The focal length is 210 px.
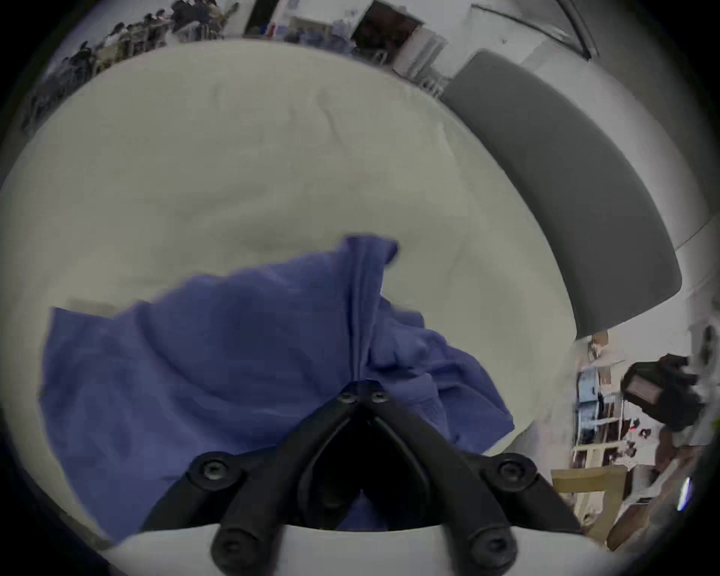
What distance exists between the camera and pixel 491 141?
2.356ft

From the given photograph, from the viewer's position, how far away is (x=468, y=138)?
571 millimetres

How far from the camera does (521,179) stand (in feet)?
2.088

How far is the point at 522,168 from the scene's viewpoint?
0.619 m

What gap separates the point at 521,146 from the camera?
59.1 centimetres

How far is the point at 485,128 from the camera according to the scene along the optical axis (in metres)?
0.723

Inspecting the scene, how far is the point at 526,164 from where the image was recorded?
0.596 m
